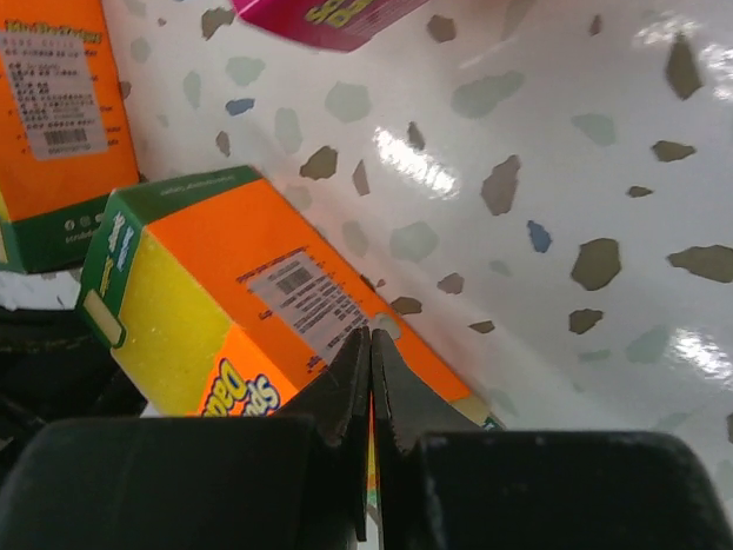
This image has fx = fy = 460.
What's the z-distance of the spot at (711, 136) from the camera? 12.6 cm.
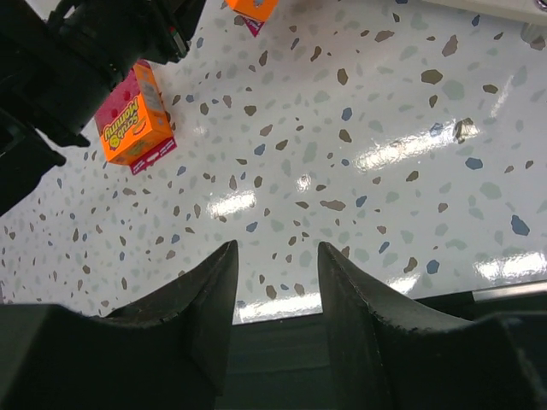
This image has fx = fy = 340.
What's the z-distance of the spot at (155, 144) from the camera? 51.4 cm.
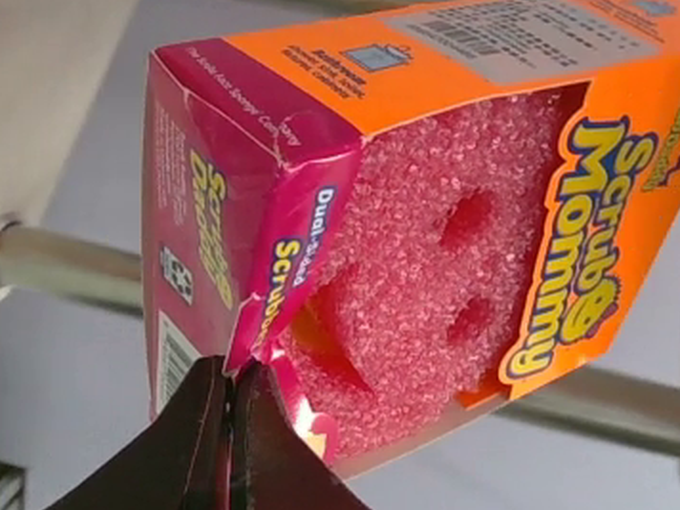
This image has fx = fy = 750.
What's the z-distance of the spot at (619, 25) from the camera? 16.3 cm.
